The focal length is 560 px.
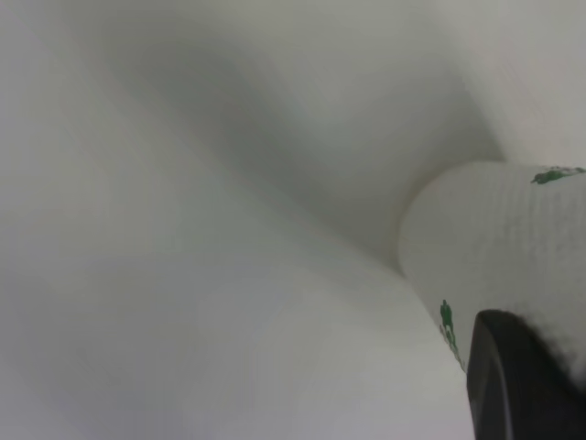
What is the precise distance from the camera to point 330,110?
223 mm

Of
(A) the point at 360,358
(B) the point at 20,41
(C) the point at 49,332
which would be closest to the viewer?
(B) the point at 20,41

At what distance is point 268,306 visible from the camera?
0.796 ft

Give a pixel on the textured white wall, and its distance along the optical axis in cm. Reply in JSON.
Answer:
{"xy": [229, 275], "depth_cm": 23.7}

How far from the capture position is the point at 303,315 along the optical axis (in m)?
0.246

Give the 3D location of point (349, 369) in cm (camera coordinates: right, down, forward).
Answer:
(2.3, 6.5, 25.6)

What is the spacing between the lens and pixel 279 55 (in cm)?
21.5

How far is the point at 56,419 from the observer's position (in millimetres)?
245

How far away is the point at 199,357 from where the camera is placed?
24.6 centimetres

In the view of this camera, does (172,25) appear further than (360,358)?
No

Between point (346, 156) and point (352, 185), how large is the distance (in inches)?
0.50

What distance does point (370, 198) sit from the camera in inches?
9.25

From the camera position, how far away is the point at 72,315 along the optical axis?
9.20 inches

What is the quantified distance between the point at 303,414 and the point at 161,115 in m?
0.147

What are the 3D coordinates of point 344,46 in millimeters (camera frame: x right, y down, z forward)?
(17, -70, 217)

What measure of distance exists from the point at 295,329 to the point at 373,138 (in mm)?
89

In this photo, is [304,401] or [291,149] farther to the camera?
[304,401]

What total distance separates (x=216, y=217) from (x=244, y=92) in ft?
0.169
